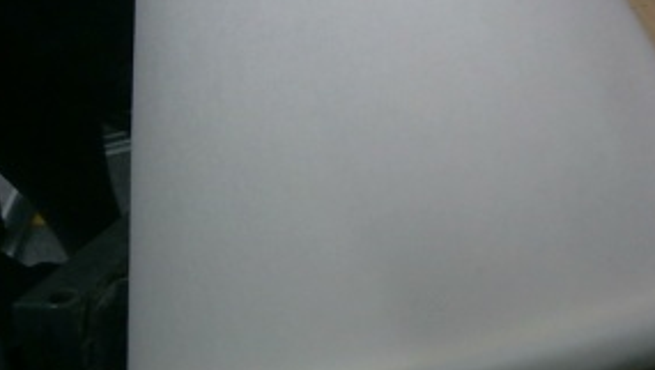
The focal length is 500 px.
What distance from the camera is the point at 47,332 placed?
0.205ft

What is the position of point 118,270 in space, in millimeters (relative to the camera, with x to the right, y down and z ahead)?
(-27, 11, 70)

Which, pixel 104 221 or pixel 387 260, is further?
pixel 104 221

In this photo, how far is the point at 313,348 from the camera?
52mm

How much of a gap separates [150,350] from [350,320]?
0.025m

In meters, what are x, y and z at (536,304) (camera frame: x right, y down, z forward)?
(0.022, 0.012, 0.050)

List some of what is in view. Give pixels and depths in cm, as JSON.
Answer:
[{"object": "cup wall", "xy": [412, 171], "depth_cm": 5.3}]

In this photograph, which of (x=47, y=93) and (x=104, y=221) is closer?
(x=47, y=93)

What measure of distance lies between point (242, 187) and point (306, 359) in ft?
0.065

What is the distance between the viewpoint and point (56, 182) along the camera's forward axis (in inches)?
17.96

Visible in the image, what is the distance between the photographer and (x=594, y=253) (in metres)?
0.051

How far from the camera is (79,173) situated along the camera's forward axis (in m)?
0.457

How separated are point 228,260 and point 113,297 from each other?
1.9 centimetres

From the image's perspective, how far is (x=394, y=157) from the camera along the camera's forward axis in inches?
2.10

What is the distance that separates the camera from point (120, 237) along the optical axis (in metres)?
0.078

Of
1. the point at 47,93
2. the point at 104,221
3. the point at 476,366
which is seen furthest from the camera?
the point at 104,221

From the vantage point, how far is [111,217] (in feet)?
1.673

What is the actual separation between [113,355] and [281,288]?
0.088 feet
